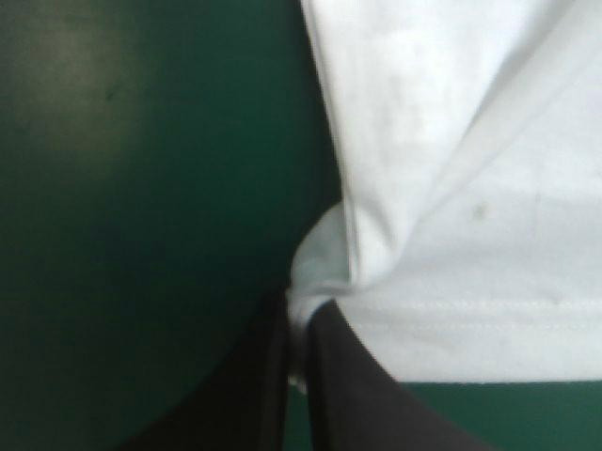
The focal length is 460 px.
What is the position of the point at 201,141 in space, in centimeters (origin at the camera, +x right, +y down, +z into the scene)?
(-2.1, -1.3, 10.1)

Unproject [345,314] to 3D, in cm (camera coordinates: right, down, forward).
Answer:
(1.2, 2.8, 11.7)

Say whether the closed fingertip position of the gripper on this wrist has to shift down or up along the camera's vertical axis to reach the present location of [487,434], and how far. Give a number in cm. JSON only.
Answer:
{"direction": "down", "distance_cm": 3.7}

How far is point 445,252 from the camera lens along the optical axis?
11.2 centimetres

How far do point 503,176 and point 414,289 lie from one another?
34 millimetres

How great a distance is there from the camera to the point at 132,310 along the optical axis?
12.0cm

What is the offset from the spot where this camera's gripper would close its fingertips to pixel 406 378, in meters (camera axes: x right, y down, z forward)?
(0.027, 0.015, 0.004)

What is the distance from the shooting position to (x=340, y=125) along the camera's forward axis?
9.8 centimetres

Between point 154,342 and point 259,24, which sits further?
point 154,342

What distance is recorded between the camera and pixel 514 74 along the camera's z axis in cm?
9.7

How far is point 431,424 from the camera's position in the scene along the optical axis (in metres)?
0.064

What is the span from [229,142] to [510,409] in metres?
0.111

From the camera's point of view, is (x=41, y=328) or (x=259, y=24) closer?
(x=259, y=24)

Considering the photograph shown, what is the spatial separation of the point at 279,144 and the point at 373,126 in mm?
21

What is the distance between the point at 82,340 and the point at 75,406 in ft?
0.081

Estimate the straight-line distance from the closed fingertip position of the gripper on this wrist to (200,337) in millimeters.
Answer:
28

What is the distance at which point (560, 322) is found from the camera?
4.74 inches

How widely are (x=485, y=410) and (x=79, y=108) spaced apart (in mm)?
133

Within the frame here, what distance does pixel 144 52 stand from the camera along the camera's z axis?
93mm

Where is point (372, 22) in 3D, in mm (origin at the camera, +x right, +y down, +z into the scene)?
(15, -35, 92)

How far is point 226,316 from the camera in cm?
12.2

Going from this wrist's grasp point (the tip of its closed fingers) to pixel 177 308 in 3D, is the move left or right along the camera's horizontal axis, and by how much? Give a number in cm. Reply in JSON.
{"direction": "left", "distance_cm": 3.2}

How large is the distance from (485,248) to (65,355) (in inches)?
4.42

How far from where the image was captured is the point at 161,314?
0.397 ft
